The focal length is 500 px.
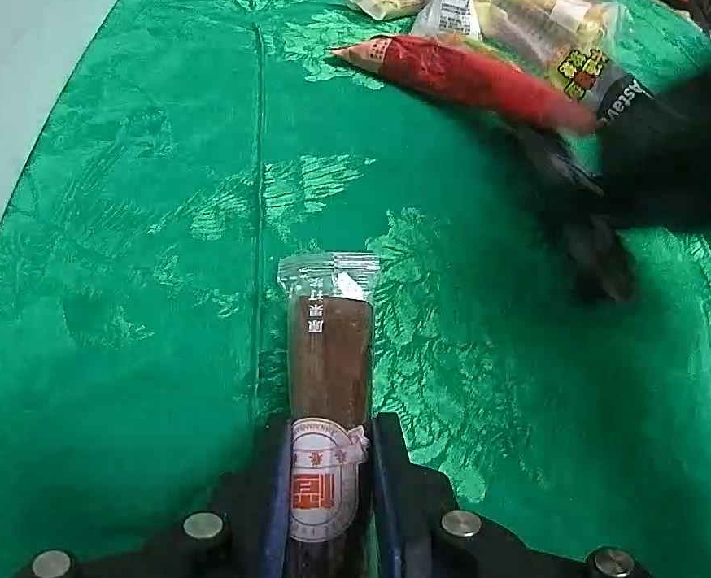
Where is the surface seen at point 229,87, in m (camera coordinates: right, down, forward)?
(-0.060, -0.098, 0.224)

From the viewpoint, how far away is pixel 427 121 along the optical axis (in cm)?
23.2

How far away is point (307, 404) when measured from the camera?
115 millimetres

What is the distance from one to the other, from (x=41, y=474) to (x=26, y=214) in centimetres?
10.2

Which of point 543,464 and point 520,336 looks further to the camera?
point 520,336

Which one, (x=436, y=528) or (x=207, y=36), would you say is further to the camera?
(x=207, y=36)

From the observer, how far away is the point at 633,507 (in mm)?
133

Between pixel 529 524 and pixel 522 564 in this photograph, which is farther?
pixel 529 524

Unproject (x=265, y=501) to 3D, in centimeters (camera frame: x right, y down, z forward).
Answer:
(-1.6, 3.8, 8.4)

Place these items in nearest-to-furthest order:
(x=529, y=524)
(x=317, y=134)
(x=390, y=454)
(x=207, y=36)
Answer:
(x=390, y=454), (x=529, y=524), (x=317, y=134), (x=207, y=36)

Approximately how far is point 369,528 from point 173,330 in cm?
8.2

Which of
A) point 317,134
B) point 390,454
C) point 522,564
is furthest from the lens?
point 317,134

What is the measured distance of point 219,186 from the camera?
18.3cm

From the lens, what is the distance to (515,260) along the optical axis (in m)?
0.186

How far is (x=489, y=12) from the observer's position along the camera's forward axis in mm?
281

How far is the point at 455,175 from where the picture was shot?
0.210 meters

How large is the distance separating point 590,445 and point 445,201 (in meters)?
0.109

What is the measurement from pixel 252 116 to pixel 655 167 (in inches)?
6.49

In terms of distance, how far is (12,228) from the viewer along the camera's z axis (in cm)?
15.5

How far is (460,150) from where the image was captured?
0.729 feet

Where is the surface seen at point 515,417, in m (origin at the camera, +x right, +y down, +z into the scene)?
(0.050, 0.039, 0.147)

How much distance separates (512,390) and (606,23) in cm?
28.4

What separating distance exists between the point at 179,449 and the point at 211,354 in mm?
31
